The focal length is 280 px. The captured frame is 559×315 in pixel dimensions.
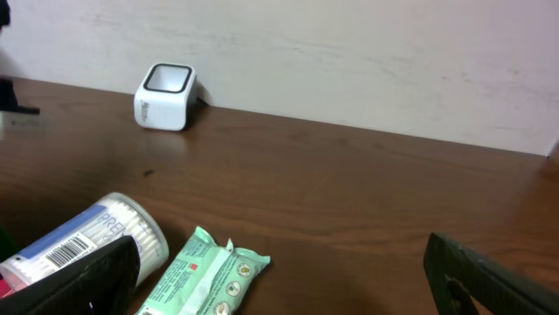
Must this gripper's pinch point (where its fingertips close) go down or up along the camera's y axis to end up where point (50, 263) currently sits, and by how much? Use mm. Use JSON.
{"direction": "down", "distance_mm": 35}

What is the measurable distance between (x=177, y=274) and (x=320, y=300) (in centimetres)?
13.1

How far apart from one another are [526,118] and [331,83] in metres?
0.407

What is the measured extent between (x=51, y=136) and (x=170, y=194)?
249mm

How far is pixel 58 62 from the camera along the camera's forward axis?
610mm

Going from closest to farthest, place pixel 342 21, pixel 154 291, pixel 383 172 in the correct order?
pixel 154 291 → pixel 383 172 → pixel 342 21

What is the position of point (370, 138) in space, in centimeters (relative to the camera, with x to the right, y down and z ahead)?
(19.3, -3.6, 58.2)

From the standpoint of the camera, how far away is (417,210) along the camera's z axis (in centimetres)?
39.7

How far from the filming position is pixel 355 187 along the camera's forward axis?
0.427 m

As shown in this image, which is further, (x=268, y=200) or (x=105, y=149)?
(x=105, y=149)

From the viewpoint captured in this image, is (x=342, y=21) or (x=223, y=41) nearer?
(x=342, y=21)

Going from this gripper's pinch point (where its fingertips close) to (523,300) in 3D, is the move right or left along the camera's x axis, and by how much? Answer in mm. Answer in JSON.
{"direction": "right", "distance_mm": 51}

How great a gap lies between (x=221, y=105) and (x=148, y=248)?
0.441m

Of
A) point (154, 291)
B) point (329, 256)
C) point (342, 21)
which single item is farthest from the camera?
point (342, 21)

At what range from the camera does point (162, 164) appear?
417mm

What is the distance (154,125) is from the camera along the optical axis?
0.495 m

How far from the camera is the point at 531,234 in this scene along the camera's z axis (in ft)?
1.256

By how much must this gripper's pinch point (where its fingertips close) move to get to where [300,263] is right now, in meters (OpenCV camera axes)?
(0.024, 0.077, 0.200)

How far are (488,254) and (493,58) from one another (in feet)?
1.262

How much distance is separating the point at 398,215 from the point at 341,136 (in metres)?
0.224

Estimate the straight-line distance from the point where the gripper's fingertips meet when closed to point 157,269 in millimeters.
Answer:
190

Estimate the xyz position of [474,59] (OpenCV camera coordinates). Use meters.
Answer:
(0.374, -0.182, 0.530)

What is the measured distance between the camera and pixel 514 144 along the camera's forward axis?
1.989ft

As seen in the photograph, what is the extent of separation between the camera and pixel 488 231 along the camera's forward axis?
377 millimetres

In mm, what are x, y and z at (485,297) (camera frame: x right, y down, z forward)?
(51, 34, 68)

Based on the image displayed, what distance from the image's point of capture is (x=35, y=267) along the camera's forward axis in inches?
7.03
